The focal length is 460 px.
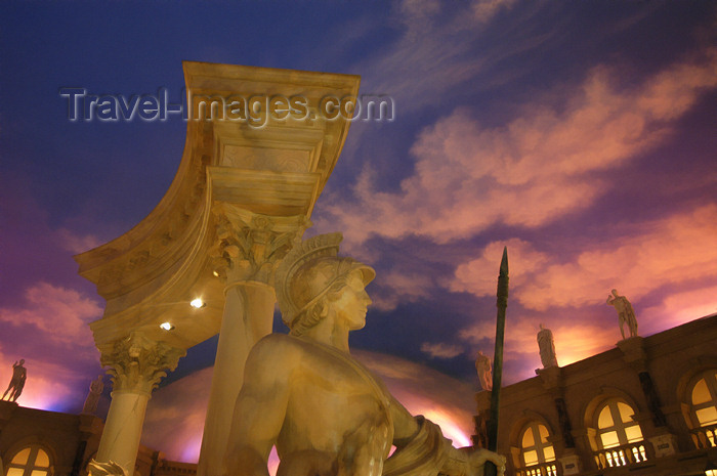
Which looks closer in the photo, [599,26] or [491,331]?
[599,26]

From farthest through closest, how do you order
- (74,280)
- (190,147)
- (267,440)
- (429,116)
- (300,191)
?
(429,116), (74,280), (190,147), (300,191), (267,440)

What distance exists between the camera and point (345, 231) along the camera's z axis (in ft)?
77.8

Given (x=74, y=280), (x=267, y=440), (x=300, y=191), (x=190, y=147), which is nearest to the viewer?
(x=267, y=440)

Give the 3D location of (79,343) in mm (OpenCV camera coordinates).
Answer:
(-11936, 4511, 19750)

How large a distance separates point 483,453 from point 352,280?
86 centimetres

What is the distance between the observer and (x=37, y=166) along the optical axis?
1781cm

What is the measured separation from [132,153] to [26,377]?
992cm

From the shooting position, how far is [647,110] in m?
18.5

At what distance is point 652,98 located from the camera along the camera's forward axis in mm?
18406

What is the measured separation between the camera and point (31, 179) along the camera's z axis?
1766cm

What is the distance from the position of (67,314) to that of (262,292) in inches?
728

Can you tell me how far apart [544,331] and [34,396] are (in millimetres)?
20979

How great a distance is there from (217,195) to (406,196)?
19430mm

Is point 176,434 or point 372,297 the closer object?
point 176,434

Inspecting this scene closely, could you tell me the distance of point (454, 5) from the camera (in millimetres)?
22234

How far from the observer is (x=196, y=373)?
75.5 feet

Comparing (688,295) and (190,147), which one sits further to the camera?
(688,295)

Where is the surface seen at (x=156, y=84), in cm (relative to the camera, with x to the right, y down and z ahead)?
(-950, -721, 2169)

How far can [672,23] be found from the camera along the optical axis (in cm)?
1812

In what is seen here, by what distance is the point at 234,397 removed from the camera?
3.98m

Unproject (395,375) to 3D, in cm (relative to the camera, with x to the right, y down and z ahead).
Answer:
(209, 766, 2578)

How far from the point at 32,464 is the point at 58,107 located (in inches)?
507
